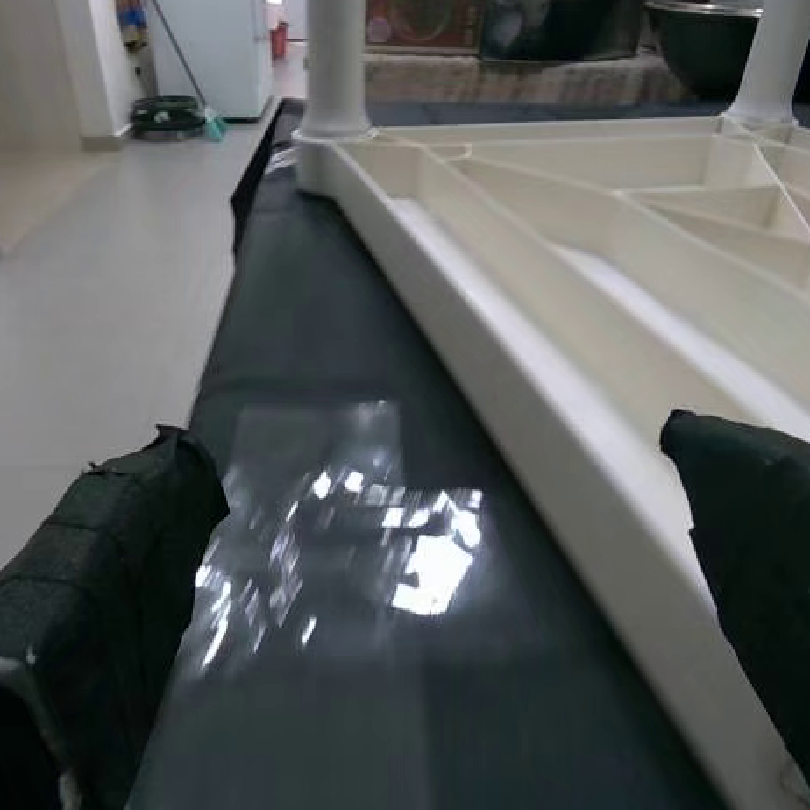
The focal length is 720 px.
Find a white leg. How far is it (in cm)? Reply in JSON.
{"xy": [763, 104], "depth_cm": 49.9}
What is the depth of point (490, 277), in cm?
30.5
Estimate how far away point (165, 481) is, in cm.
8.3
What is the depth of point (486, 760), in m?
0.14
